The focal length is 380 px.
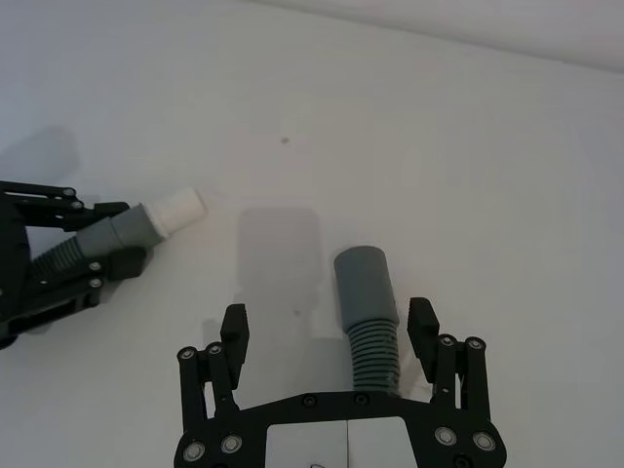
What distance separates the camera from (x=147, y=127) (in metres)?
0.326

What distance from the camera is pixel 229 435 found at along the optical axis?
107mm

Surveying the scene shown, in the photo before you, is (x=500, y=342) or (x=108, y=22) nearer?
(x=500, y=342)

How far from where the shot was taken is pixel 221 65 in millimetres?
358

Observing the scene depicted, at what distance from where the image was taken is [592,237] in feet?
0.917

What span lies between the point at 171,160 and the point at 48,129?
116 millimetres

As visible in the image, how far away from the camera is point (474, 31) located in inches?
14.59

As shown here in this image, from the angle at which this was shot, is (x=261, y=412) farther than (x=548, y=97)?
No

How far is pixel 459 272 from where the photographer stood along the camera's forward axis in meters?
0.266

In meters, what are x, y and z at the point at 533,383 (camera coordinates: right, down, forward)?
(0.136, 0.093, 0.235)

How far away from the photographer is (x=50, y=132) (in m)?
0.323

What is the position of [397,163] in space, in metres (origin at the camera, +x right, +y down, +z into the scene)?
(0.067, -0.057, 0.306)

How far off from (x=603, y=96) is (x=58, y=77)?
498 mm

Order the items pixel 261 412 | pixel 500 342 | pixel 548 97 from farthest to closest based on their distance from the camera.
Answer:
pixel 548 97 → pixel 500 342 → pixel 261 412

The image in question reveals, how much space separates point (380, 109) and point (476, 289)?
6.70 inches

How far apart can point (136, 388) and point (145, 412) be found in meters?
0.016

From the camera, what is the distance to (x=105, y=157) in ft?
1.024

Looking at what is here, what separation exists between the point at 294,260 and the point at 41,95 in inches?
11.08

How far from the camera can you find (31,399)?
8.99 inches

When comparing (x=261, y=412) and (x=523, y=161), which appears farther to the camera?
(x=523, y=161)

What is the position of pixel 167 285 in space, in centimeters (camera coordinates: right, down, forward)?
(-9.9, 3.5, 25.9)

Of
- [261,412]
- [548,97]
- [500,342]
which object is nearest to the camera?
[261,412]

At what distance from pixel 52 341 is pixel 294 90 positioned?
0.268 meters
